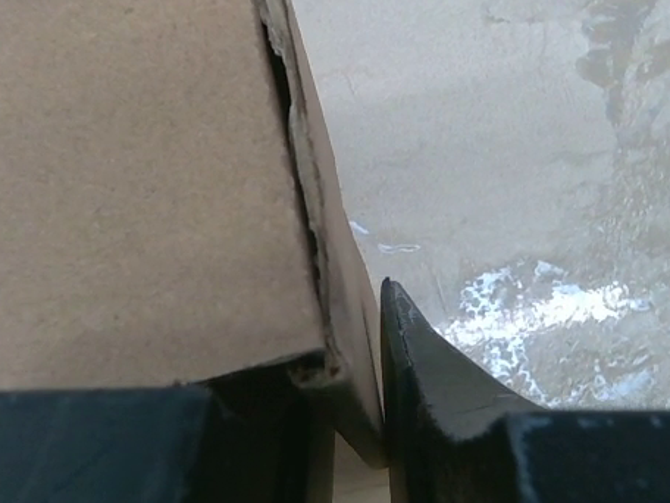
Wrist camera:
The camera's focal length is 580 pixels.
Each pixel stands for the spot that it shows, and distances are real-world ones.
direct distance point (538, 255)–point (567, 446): 210mm
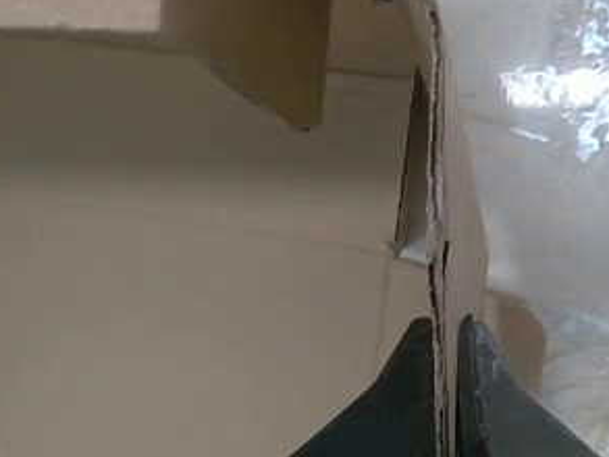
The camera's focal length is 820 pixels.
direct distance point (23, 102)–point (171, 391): 117mm
